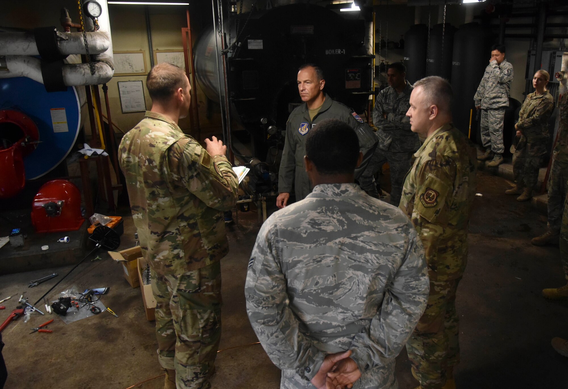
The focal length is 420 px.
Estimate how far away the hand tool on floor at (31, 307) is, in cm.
351.2
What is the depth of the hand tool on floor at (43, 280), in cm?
386.1
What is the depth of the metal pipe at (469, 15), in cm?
789.1
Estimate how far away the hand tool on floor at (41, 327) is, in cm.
317.6
